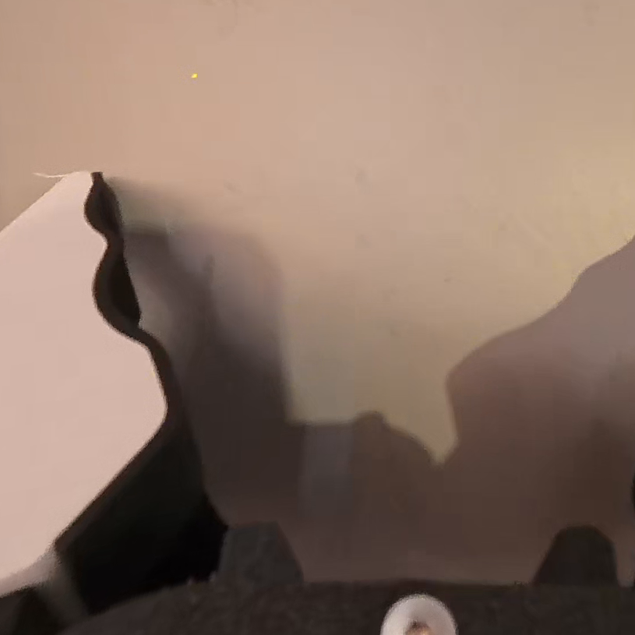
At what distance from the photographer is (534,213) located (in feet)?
0.416

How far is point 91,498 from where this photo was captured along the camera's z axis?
7.1cm

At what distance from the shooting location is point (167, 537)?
3.25 inches

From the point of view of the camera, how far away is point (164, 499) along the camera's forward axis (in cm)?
7.8
